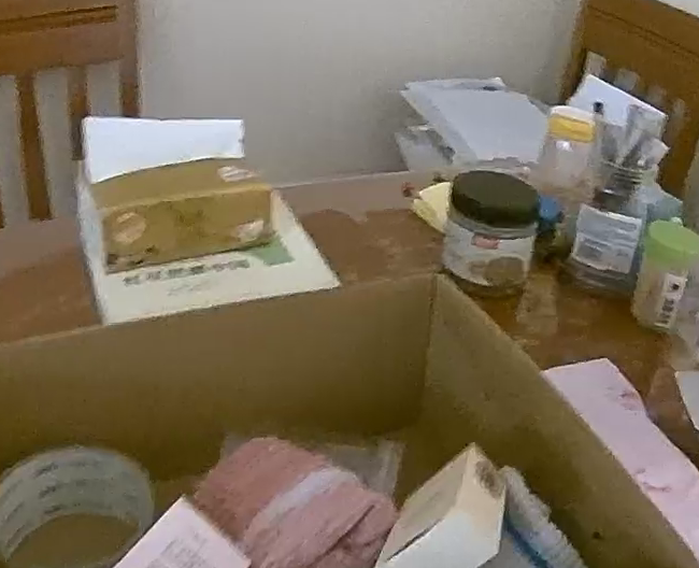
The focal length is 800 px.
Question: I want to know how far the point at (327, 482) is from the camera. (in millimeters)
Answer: Roughly 326 millimeters.

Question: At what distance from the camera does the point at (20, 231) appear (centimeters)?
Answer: Roughly 65.8 centimeters.

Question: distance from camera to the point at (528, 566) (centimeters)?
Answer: Maybe 32.3 centimeters.

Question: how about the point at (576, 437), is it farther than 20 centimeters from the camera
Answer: yep

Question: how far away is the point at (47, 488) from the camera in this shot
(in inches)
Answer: About 14.6 inches.

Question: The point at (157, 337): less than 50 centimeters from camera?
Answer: yep

